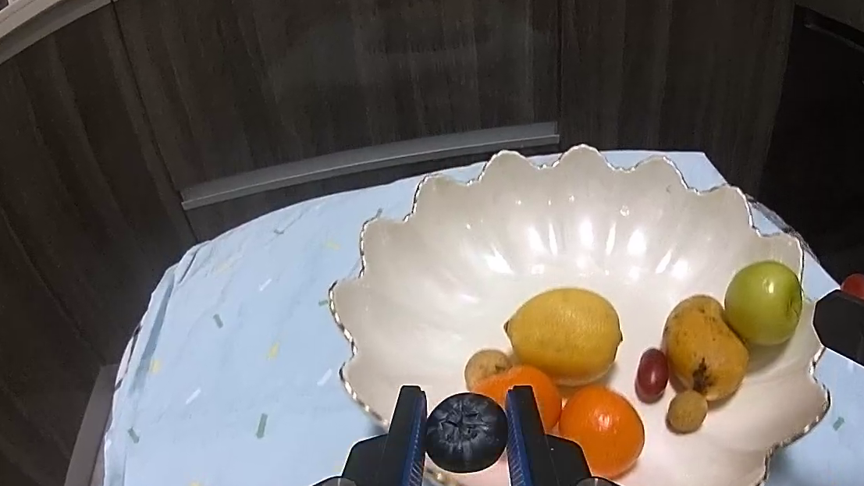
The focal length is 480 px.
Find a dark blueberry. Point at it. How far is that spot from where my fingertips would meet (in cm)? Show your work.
Where the fingertips would meet: pixel (464, 404), depth: about 13.1 cm
Dark blueberry: pixel (464, 439), depth: about 11.1 cm
Ahead = object depth - fingertip depth = 11.1 - 13.1 = -2.0 cm
Right of the fingertips: about 0.0 cm
Down from the fingertips: about 0.4 cm
Total distance = sqrt(ahead^2 + right^2 + down^2) = sqrt((-2.0)^2 + 0.0^2 + 0.4^2) = 2.0 cm
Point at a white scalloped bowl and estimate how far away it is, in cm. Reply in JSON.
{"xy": [438, 285], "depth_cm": 31.9}
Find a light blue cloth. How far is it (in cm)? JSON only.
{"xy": [234, 411], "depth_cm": 26.8}
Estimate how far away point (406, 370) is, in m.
0.260
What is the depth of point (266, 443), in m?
0.252
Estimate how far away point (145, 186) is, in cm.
59.9
